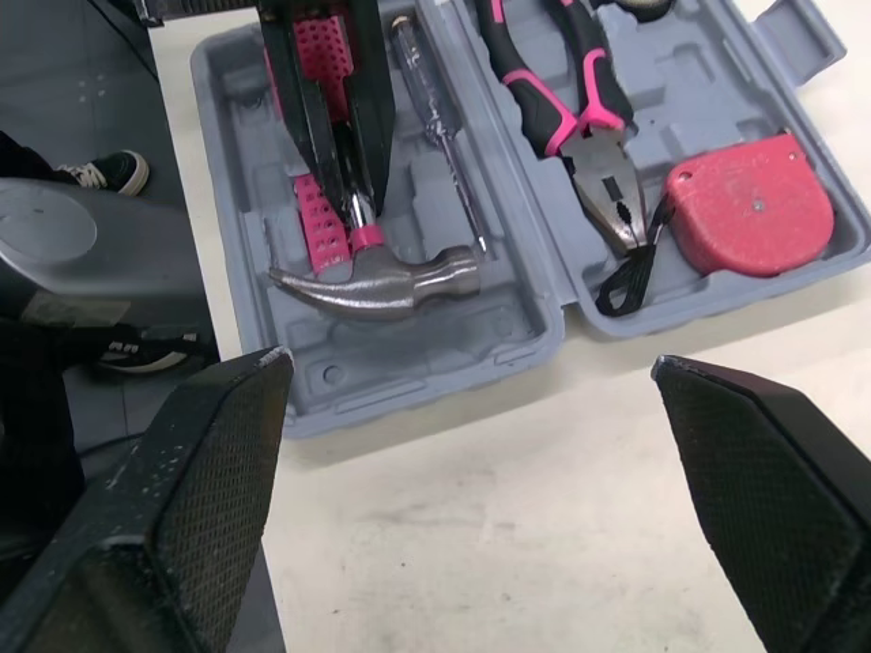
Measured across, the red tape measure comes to 6.0 cm.
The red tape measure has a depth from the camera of 20.8 cm.
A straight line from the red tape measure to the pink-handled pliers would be 7.4 cm long.
